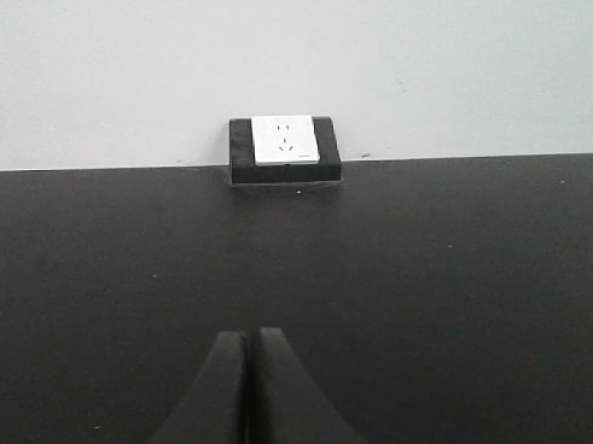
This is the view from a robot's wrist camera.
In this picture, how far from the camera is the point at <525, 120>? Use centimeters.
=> about 90.7 centimeters
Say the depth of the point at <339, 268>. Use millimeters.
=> about 568 millimeters
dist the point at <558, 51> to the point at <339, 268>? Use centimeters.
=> about 52.7 centimeters
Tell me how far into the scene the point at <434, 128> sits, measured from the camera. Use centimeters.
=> about 89.3 centimeters
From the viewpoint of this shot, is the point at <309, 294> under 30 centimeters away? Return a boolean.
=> false
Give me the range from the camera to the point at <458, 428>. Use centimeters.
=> about 37.4 centimeters
